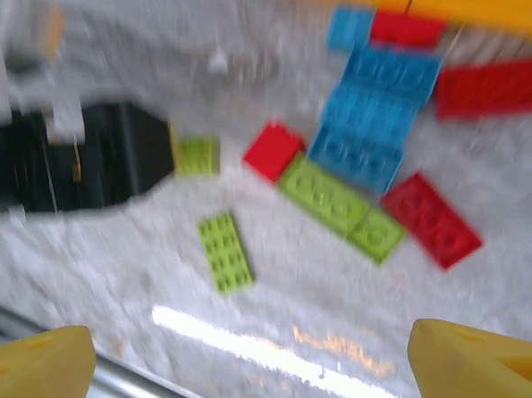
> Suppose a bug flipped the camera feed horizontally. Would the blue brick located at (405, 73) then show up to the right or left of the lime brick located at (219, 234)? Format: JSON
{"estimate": "left"}
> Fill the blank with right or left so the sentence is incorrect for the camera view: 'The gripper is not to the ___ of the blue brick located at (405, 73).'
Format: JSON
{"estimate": "left"}
